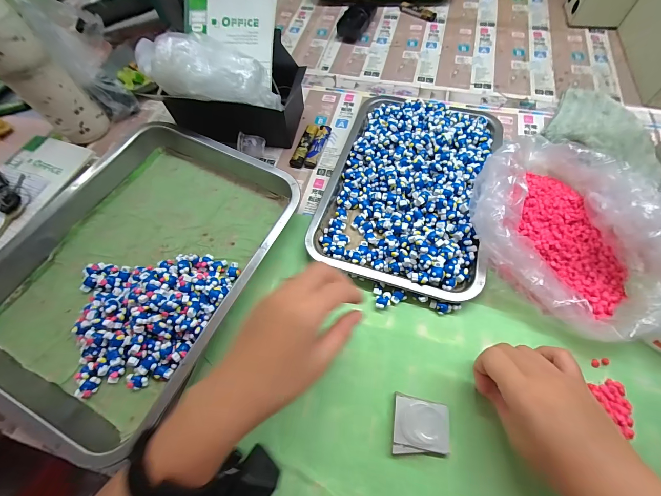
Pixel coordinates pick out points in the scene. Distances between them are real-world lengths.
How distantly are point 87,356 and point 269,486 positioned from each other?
0.800 ft

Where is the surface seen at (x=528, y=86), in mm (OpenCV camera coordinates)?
(334, -272, 490)

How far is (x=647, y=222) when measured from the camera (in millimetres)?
272

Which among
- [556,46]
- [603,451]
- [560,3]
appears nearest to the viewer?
[603,451]

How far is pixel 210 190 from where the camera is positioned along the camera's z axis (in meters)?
0.416

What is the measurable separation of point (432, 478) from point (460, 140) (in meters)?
0.388

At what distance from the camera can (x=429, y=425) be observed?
269 millimetres

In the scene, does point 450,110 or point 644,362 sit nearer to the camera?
point 644,362

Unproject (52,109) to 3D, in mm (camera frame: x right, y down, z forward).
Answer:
(-376, -187, 394)

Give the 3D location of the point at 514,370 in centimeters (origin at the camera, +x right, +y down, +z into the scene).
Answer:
(14.7, 9.8, 23.3)

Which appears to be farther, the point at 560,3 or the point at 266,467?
the point at 560,3

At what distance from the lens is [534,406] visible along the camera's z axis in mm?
211

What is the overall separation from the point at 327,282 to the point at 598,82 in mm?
590

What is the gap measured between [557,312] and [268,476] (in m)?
0.305

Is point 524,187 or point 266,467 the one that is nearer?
point 266,467

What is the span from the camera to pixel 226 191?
1.362ft

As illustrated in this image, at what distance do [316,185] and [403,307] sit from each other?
0.209m

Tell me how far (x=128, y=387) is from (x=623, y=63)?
0.872 metres

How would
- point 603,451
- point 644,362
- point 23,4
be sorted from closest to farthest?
point 603,451, point 644,362, point 23,4

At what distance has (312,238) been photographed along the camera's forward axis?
0.359m

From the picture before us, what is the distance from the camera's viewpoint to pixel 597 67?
49.7cm

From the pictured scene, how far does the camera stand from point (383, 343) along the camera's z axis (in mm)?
312

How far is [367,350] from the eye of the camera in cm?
30.8
